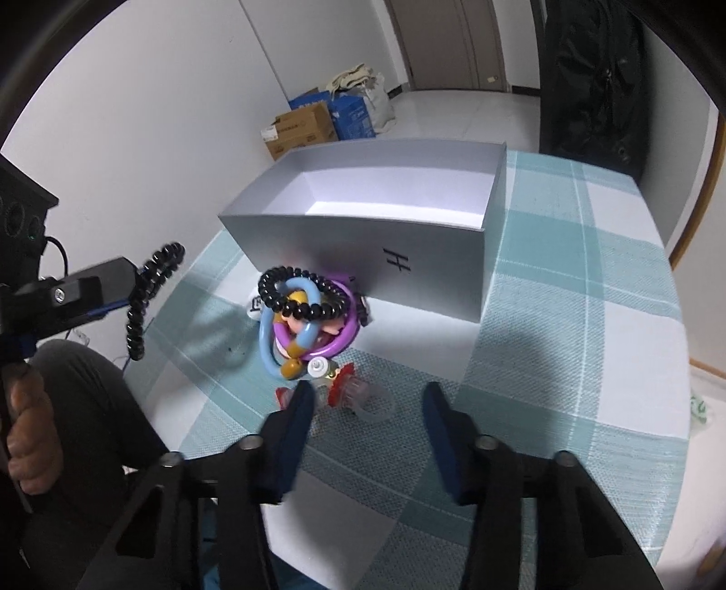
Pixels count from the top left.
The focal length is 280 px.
Question: Find the depth of the spot at pixel column 394, row 511. Measure in cm.
Answer: ~10.1 cm.

Question: Do you have the grey box in sight?
Answer: Yes.

